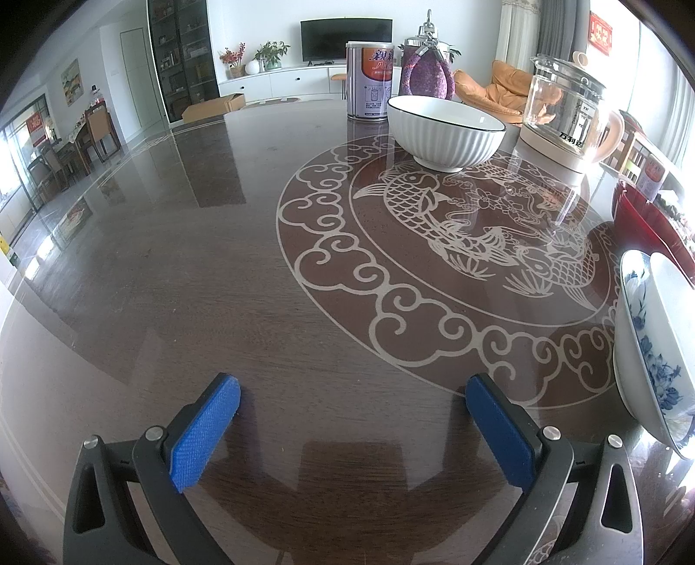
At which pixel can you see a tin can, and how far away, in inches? column 369, row 80, 10.5 inches
